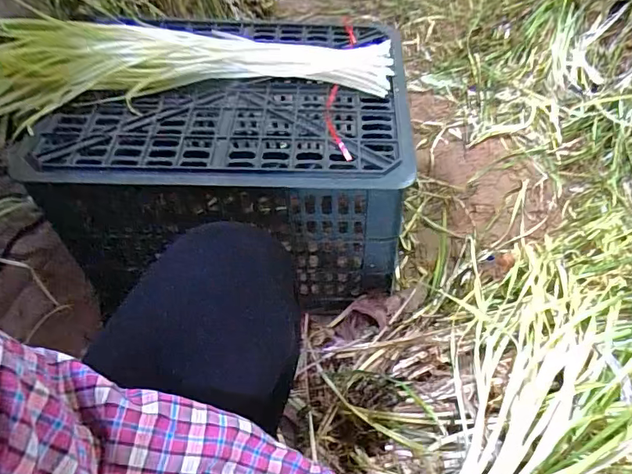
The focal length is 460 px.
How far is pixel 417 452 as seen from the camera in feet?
1.762

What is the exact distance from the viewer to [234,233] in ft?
2.212

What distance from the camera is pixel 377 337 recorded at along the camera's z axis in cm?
71.6

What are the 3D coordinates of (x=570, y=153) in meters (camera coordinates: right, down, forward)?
(0.588, -0.189, 1.047)

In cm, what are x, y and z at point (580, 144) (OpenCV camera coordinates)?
(61.2, -20.9, 104.8)

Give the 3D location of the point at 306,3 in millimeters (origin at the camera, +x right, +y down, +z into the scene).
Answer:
(-18, -703, 1518)

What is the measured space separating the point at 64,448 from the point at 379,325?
0.513 meters

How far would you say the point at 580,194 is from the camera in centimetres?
95.8

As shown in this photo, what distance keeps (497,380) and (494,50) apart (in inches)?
36.90

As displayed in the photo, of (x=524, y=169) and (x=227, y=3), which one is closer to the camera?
(x=524, y=169)

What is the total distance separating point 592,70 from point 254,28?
2.575 feet

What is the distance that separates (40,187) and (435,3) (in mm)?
1296

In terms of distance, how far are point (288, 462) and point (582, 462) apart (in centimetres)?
35.6

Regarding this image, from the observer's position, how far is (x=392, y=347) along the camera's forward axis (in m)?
0.687

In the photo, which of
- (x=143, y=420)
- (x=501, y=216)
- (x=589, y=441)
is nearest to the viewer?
(x=143, y=420)

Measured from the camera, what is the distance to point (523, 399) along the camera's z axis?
519 mm

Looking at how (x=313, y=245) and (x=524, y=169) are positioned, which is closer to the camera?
(x=313, y=245)

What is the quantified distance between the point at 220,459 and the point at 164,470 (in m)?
0.038

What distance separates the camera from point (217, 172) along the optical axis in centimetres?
59.0

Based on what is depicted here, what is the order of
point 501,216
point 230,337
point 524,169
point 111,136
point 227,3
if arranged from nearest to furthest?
point 111,136 < point 230,337 < point 501,216 < point 524,169 < point 227,3

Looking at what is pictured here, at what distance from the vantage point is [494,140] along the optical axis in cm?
107.6

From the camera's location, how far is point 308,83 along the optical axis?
693mm

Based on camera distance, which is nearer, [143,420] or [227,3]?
[143,420]
